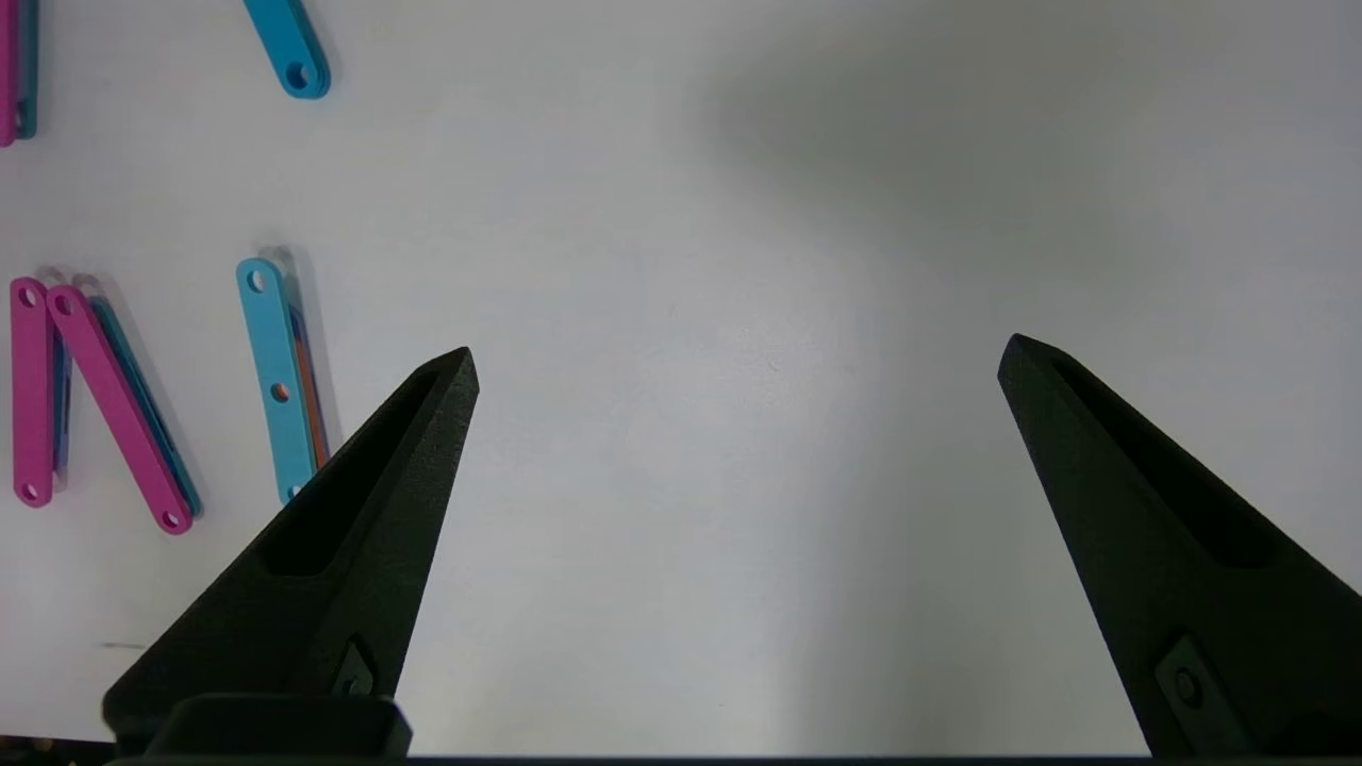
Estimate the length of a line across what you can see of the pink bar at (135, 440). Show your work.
Physical size ≈ 12.9 cm
Opposite edges: (58, 287), (181, 532)
Size in the image = √((181 − 58)² + (532 − 287)²) = 274 px
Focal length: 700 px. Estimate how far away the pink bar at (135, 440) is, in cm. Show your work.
Distance from the camera = focal length × physical size / size in the image = 700 × 12.9 / 274 = 33.0 cm
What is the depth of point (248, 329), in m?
0.30
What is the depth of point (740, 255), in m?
0.26
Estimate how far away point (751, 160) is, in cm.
25.1
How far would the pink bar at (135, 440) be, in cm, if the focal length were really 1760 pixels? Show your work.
Distance from the camera = focal length × physical size / size in the image = 1760 × 12.9 / 274 = 82.9 cm
